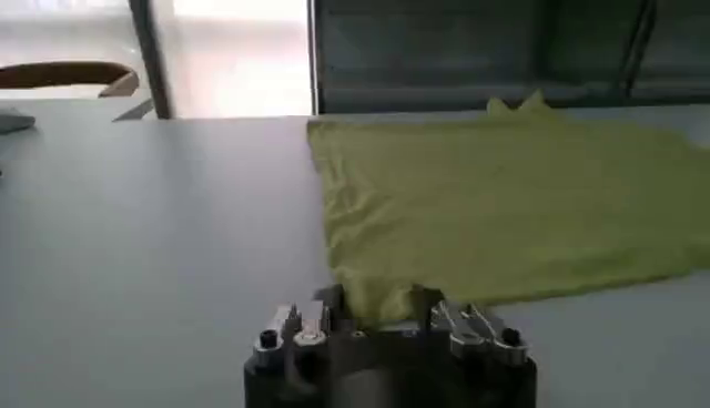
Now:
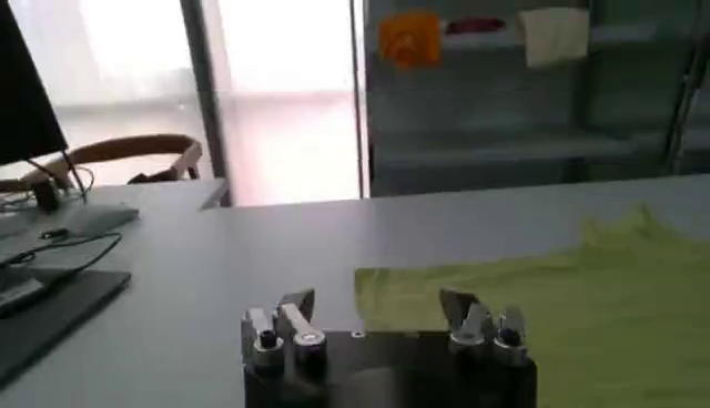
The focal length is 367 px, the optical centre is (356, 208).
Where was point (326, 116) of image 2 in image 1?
[278, 50]
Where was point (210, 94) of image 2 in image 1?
[148, 20]
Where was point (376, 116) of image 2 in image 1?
[331, 50]
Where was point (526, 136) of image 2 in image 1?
[483, 77]
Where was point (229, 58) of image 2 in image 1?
out of view
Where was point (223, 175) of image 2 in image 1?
[166, 112]
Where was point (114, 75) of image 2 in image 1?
out of view
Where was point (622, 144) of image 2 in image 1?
[575, 87]
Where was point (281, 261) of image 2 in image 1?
[192, 163]
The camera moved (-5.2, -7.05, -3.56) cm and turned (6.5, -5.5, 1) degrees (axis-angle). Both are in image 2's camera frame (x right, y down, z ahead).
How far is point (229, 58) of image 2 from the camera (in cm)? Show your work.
Match in image 1: out of view, so can't triangulate
Depth ≈ 164.0 cm
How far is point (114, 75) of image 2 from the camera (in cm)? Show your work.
Match in image 1: out of view, so can't triangulate
Depth ≈ 167.6 cm
